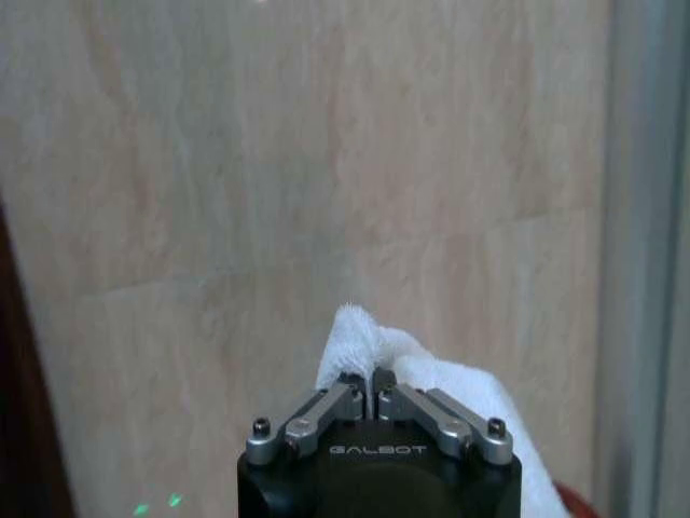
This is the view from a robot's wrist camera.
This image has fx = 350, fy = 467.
Prompt: Find the depth of the point at x=549, y=419. Answer in millimetres. Digits only.
Response: 340

Prompt: How far away from the viewer does the point at x=664, y=65 sit? Answer in millimetres. Digits only.
Response: 261

Prompt: Give the depth of the point at x=216, y=319 relative to the camera. Answer in millimetres. Digits only.
Response: 288

Prompt: Am I right that the point at x=555, y=358 is closer to the camera than the point at x=33, y=414, or not? Answer yes or no.
Response: no

